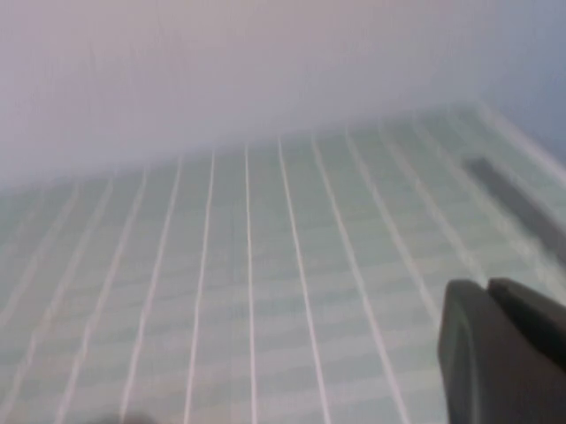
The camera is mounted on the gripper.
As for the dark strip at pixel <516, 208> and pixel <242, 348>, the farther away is the dark strip at pixel <516, 208>.
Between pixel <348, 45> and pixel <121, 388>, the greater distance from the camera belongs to pixel <348, 45>.
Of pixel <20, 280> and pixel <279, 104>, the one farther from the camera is pixel <279, 104>.
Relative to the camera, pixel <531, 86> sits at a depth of 786 mm.
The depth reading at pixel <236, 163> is 845 mm.
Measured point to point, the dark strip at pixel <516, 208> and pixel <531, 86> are 273 mm apart.
